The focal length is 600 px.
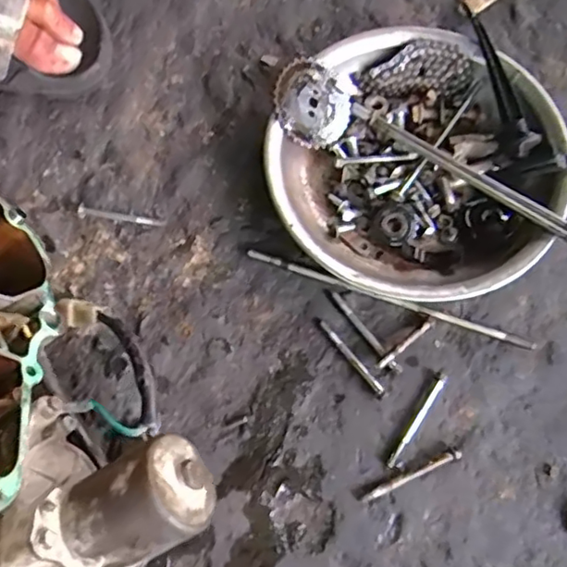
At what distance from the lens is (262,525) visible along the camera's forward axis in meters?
0.369

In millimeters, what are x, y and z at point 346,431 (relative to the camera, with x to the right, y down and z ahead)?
(41, 95, 386)

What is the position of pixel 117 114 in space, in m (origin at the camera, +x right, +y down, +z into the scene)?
(-0.126, -0.130, 0.458)

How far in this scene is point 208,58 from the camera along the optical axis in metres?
0.479

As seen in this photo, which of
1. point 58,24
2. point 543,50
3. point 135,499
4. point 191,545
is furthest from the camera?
point 543,50

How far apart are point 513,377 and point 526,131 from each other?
172 millimetres

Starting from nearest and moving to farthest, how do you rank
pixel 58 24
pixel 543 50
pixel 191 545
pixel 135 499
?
pixel 135 499, pixel 191 545, pixel 58 24, pixel 543 50

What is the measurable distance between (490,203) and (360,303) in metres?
0.116

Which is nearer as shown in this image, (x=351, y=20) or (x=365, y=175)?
(x=365, y=175)

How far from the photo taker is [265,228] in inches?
17.25

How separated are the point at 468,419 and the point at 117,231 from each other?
0.906 feet

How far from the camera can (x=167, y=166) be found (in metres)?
0.448

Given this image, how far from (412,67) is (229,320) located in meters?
0.235

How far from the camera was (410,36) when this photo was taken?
45.0 centimetres

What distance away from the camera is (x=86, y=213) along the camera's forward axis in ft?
1.420

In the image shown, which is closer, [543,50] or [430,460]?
[430,460]

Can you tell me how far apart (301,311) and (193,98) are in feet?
0.625

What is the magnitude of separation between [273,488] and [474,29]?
35.6 cm

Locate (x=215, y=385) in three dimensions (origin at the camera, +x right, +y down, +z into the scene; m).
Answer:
(-0.045, 0.067, 0.400)

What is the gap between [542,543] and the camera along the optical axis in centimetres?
36.9

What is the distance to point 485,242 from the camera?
0.411m

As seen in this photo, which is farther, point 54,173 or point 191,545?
point 54,173

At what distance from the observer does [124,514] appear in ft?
0.901
